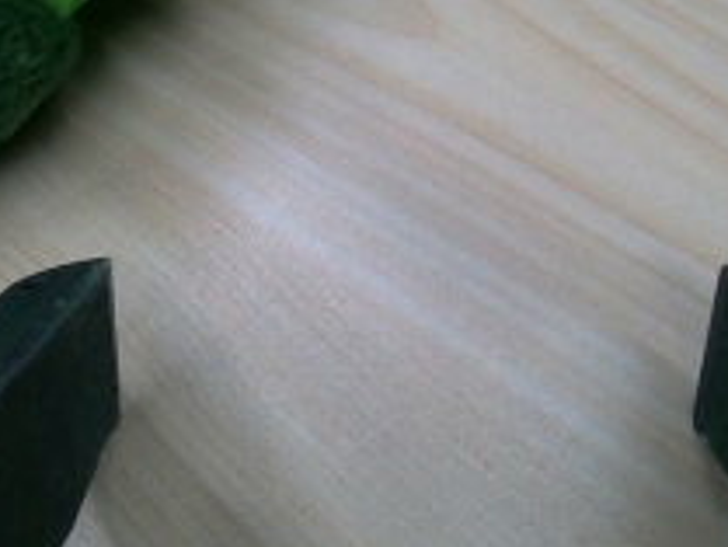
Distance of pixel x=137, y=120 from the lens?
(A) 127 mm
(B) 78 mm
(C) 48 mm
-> (A) 127 mm
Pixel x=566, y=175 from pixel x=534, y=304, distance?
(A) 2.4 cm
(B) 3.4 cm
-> (A) 2.4 cm
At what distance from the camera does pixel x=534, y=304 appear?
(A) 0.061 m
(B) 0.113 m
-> (B) 0.113 m
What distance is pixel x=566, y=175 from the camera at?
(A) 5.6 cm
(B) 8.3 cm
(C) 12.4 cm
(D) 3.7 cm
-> (C) 12.4 cm
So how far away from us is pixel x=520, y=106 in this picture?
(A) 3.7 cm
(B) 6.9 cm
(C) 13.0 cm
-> (C) 13.0 cm
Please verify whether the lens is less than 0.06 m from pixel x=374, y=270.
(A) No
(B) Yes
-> (A) No
